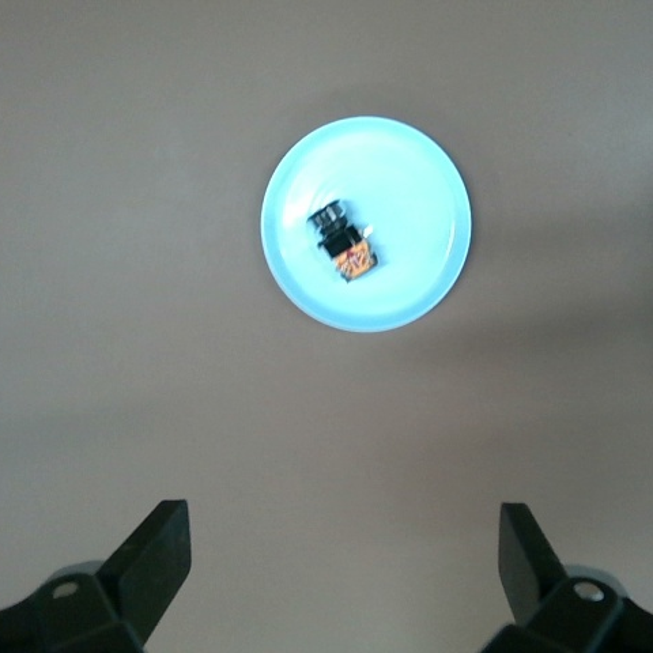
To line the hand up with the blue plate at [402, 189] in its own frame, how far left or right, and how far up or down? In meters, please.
Right 0.032 meters / up 0.162 meters
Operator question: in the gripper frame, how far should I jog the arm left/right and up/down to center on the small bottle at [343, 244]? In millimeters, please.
Left 19 millimeters / up 112 millimeters
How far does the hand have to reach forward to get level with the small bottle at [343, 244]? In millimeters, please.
300 millimeters
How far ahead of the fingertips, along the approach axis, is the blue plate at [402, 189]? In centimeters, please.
32.0 centimeters
